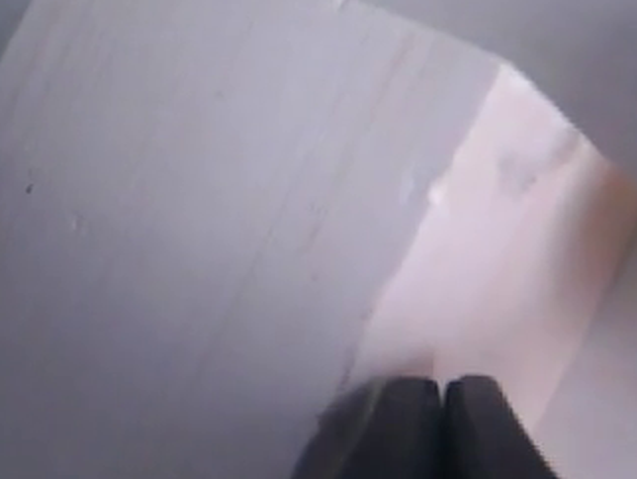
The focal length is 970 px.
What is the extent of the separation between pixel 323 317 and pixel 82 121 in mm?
50

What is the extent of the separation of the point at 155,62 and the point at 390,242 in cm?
4.6

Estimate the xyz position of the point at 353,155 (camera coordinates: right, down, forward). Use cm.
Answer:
(0.4, -1.0, 11.9)

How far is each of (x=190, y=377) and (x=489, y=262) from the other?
0.042 m

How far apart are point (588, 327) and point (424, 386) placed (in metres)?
0.077

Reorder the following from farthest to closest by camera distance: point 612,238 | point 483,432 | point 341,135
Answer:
point 612,238
point 341,135
point 483,432

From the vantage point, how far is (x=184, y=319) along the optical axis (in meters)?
0.127

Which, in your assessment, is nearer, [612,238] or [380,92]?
[380,92]

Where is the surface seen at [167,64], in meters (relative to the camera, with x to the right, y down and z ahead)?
(-0.021, -0.024, 0.136)

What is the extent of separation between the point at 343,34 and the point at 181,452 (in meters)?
0.055

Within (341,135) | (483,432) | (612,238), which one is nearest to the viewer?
(483,432)

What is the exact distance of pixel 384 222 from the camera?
11.5 cm

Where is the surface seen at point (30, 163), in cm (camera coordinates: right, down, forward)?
(-4.1, -1.1, 14.6)

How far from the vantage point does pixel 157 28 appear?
139 mm

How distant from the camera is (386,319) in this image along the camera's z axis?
116 mm

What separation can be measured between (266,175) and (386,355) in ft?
0.089

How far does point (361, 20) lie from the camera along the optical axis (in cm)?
12.2

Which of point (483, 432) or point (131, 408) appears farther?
point (131, 408)

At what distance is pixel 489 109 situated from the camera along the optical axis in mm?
114

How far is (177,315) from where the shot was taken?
5.02 inches

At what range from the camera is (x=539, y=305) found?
0.507ft

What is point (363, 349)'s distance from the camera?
115mm

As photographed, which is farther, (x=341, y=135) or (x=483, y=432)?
(x=341, y=135)
